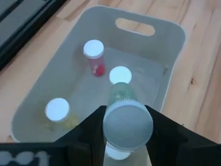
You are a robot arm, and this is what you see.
Could you estimate how far the white cap at (120, 75) is from the camera? A rough figure will do. Use a full sentence.
The distance between the lens and the white cap at (120, 75) is 188 millimetres.

Camera-to-basket at (47, 79) range? A rough figure will do. Tell me briefly.
The depth of the basket at (47, 79) is 188 millimetres.

Is it the case that the surface at (152, 144) lies farther from the camera than the surface at (46, 18)? Return a boolean.
False

The surface at (82, 23) or the surface at (107, 48), farther from camera? Use a full sentence.
For the surface at (82, 23) versus the surface at (107, 48), the deeper object is the surface at (107, 48).

Distance from camera to the surface at (55, 77): does it exceed 300 millimetres? Return a boolean.
False

